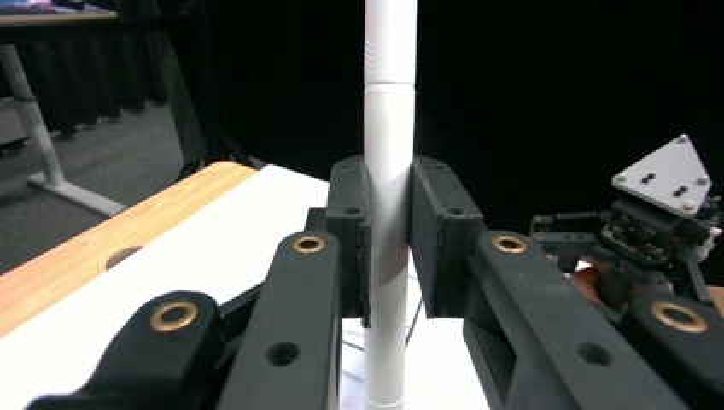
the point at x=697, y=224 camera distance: 257 millimeters
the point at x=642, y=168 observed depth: 280 millimeters
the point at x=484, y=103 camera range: 616 millimeters
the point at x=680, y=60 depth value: 475 millimeters
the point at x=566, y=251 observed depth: 307 millimeters
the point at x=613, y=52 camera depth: 504 millimeters
